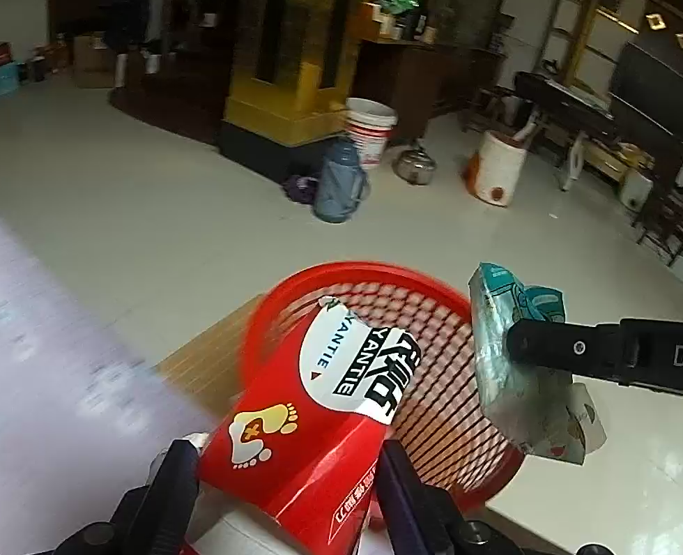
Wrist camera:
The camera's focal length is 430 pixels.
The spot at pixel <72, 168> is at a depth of 190.0 cm.
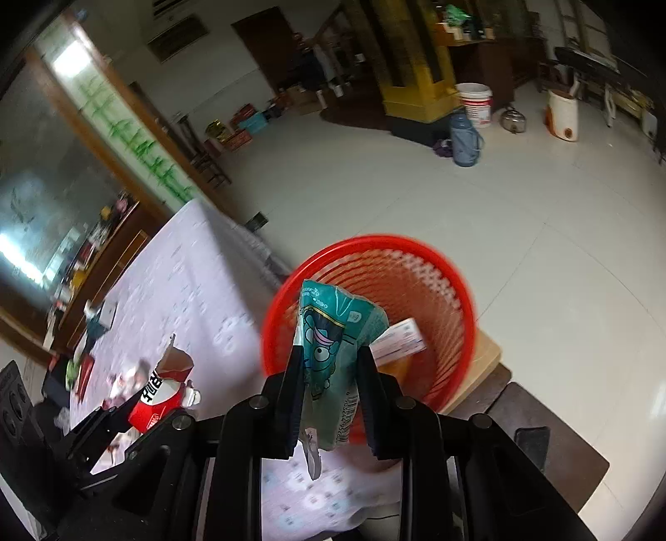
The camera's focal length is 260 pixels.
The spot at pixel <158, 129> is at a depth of 79.5 cm.
